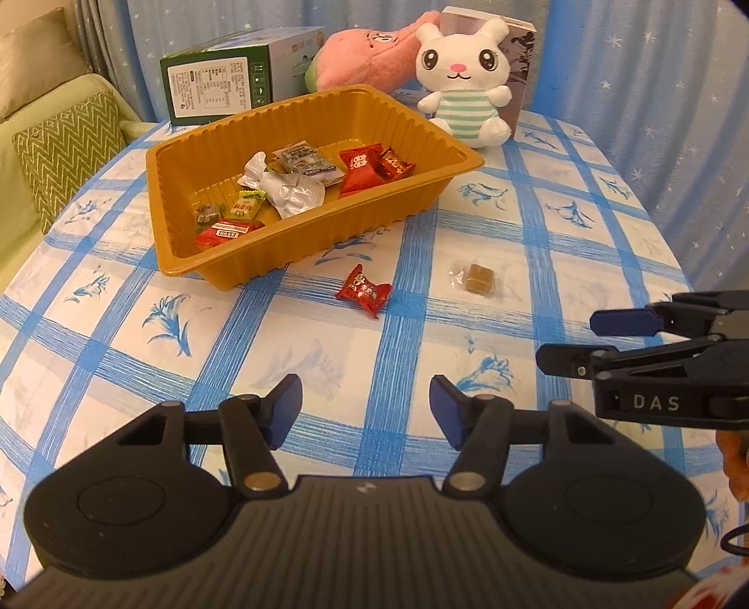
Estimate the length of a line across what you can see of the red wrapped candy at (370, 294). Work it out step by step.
Real size: about 3.6 cm
Endpoints: (346, 279), (385, 304)
Apparent size = sqrt((385 - 346)^2 + (304 - 279)^2) = 46 px
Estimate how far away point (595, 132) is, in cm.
56.1
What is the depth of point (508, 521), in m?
0.05
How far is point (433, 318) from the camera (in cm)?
25.6
